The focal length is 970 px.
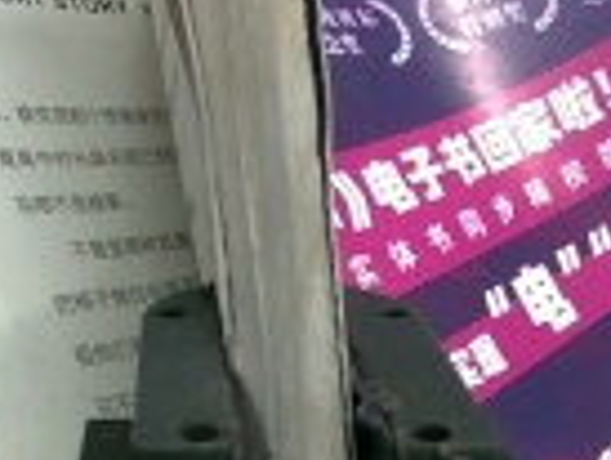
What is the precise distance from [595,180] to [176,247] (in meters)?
0.100

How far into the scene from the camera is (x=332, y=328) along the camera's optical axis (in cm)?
8.6

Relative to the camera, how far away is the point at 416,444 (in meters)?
0.076

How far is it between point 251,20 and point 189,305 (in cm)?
3.1

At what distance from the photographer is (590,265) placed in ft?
0.587

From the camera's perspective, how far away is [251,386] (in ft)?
0.280

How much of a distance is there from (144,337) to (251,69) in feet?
0.091

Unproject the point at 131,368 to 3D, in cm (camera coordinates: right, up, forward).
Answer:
(-1.8, -1.5, 10.0)

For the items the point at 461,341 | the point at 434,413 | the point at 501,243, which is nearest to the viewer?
the point at 434,413

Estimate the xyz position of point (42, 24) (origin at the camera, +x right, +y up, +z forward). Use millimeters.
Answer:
(-38, 29, 138)

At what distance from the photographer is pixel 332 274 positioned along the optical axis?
0.286ft

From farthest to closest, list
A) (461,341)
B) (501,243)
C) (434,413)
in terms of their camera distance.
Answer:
(501,243) → (461,341) → (434,413)

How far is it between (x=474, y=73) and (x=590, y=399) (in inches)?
2.42

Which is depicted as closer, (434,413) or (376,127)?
(434,413)

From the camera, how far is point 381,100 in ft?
0.544

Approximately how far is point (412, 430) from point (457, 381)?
0.034 ft

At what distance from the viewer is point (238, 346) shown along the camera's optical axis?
87 mm

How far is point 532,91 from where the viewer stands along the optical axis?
190mm

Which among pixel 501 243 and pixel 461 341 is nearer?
pixel 461 341

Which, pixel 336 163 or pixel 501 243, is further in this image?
pixel 501 243

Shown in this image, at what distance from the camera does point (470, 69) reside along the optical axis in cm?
18.3

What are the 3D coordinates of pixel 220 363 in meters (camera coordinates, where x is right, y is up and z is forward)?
(-0.008, -0.012, 0.089)

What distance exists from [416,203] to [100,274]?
61 mm
